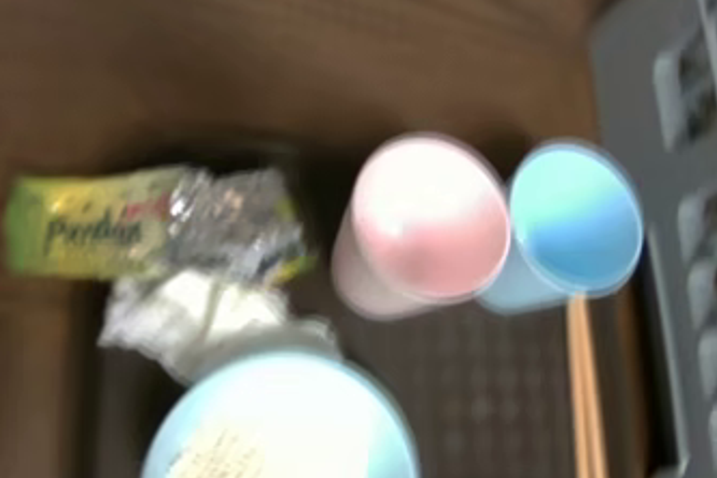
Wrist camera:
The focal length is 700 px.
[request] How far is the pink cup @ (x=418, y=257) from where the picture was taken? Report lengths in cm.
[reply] 34.5
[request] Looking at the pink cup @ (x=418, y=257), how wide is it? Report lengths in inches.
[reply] 3.1
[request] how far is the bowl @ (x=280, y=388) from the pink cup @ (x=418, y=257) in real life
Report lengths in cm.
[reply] 9.2
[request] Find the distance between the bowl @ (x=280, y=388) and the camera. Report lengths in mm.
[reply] 322
